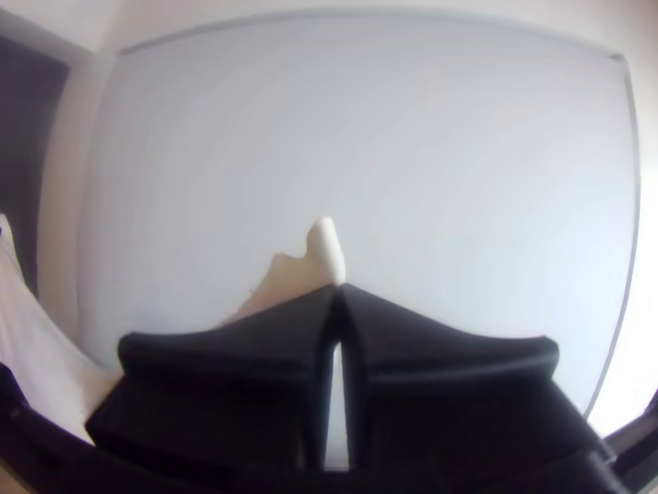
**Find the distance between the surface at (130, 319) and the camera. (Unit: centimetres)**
roughly 91.4 centimetres

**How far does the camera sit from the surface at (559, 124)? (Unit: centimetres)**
roughly 55.1 centimetres

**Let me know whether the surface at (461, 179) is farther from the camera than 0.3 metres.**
yes

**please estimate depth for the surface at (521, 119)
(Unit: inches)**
roughly 22.8 inches

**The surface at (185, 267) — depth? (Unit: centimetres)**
roughly 83.2 centimetres

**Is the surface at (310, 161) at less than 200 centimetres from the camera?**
yes

